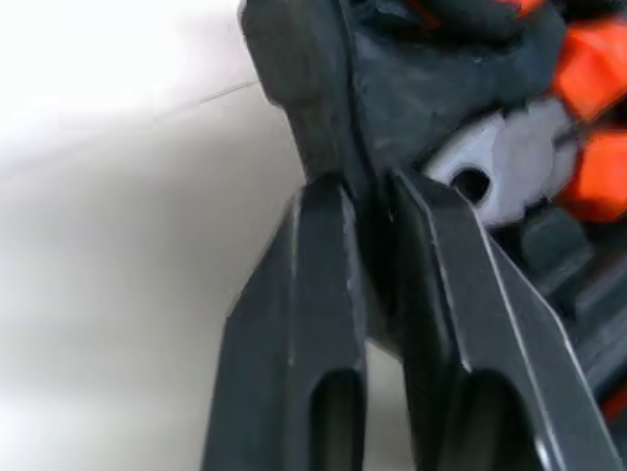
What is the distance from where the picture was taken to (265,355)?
0.201ft

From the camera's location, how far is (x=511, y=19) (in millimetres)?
101

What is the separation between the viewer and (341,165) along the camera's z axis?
0.287ft

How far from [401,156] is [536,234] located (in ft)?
0.11

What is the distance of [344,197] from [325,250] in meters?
0.01

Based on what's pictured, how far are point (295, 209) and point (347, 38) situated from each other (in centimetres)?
2.7

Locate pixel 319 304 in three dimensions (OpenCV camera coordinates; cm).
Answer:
(0.1, 0.7, 6.4)

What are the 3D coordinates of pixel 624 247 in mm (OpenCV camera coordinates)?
(62, 2, 112)

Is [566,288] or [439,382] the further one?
[566,288]

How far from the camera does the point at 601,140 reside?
4.59 inches

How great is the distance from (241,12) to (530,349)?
0.07m

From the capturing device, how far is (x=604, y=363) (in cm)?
10.2

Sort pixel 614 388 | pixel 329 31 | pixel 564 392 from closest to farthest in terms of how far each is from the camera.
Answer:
1. pixel 564 392
2. pixel 329 31
3. pixel 614 388

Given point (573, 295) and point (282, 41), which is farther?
point (573, 295)

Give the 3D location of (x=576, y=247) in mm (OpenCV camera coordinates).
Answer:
(53, 2, 114)

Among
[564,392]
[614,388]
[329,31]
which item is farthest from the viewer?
[614,388]

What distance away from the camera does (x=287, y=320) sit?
6.3 centimetres

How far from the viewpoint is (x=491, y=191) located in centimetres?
10.7

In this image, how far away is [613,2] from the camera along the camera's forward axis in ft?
0.38

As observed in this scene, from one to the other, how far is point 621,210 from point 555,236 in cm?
1.9

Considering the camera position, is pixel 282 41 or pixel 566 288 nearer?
pixel 282 41

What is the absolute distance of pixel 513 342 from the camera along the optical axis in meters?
0.06
